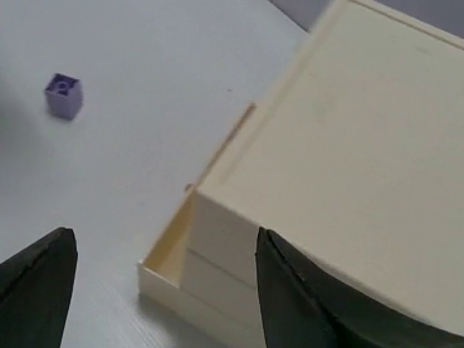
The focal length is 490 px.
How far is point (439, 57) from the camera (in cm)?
35.9
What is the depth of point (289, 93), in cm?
33.0
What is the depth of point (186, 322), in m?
0.485
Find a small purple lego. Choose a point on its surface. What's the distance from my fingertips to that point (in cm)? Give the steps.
Where the fingertips would meet: at (165, 240), depth ≈ 14.9 cm
Small purple lego: at (64, 91), depth ≈ 57.4 cm
Ahead = object depth - fingertip depth = 57.4 - 14.9 = 42.5 cm
Right of the fingertips ≈ -13.6 cm
Down from the fingertips ≈ -12.7 cm
Straight-line distance = √(ahead² + right² + down²) = √(42.5² + (-13.6)² + (-12.7)²) = 46.4 cm
